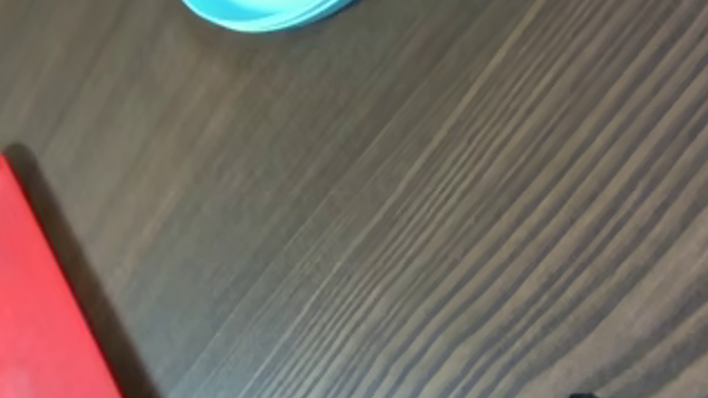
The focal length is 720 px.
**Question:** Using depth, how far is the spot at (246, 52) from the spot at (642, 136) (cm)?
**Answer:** The distance of the spot at (246, 52) from the spot at (642, 136) is about 22.2cm.

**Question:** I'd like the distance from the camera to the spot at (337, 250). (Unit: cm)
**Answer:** The spot at (337, 250) appears at a camera distance of 37.0cm.

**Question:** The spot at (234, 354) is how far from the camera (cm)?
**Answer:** The spot at (234, 354) sits 39.4cm from the camera.

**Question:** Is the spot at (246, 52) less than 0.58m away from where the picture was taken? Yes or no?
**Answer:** yes

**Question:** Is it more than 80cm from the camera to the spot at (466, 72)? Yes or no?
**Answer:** no

